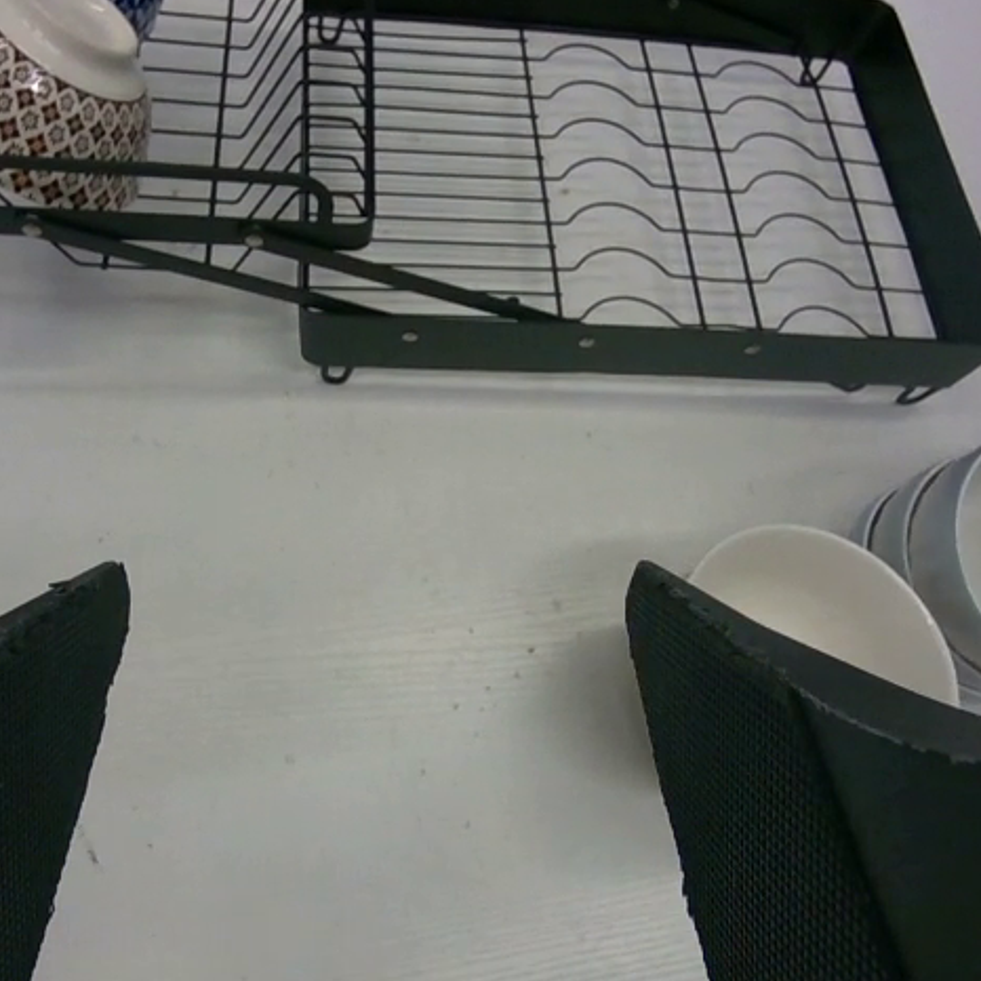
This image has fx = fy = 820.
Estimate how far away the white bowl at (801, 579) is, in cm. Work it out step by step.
True size ≈ 10.2 cm
Opposite edges: (721, 545), (945, 646)
Size in pixels = √((945 − 721)² + (646 − 545)²) = 246 px
Depth = focal length × true size / size in pixels = 820 × 10.2 / 246 = 34.0 cm
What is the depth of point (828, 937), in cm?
7.9
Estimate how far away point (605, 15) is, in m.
0.587
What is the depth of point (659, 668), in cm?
12.3
